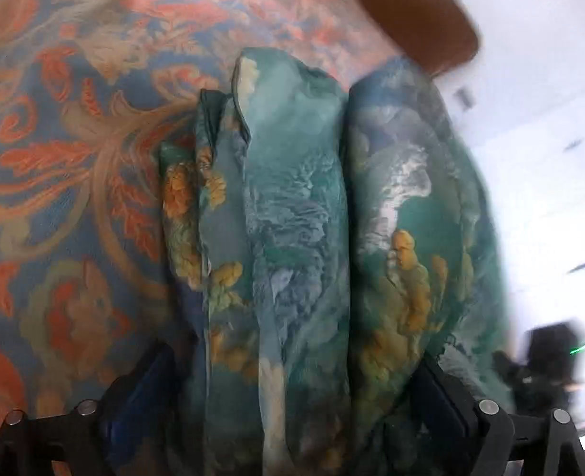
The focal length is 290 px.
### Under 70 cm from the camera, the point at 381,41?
No.

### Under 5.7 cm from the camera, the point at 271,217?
No.

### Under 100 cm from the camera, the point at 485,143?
No.

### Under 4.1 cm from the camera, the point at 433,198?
No.

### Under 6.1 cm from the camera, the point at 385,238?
No.

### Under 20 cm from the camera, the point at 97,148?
Yes.

